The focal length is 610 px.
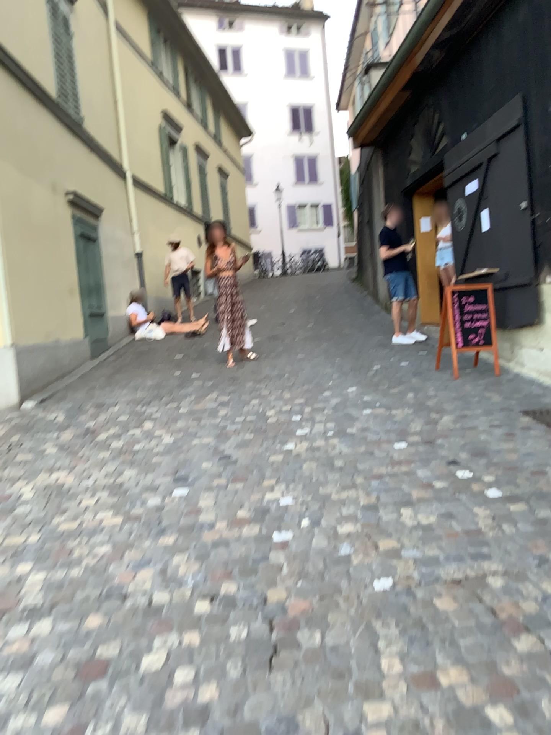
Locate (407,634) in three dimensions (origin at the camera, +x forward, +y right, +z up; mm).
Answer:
(2221, 485, -1002)

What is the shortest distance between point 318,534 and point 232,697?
1.18 m

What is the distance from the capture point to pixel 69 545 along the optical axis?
312 centimetres

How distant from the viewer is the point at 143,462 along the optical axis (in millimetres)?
4289

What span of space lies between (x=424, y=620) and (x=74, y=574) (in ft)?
5.19

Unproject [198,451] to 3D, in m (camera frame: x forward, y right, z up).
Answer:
(4.47, -0.56, -0.67)

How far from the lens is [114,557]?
2963 millimetres

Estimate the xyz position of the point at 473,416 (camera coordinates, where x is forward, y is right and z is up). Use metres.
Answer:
(4.84, 1.58, -0.45)

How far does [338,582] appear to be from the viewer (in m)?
2.60

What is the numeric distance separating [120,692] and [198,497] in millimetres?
1632

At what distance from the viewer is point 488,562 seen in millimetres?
2668

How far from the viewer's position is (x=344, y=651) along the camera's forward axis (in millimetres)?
2152

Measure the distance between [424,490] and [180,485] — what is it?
4.88 ft

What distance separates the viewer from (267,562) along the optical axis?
2.81 m

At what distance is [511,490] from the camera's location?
3412 millimetres

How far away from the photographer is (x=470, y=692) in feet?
6.27

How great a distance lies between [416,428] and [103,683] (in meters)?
3.14
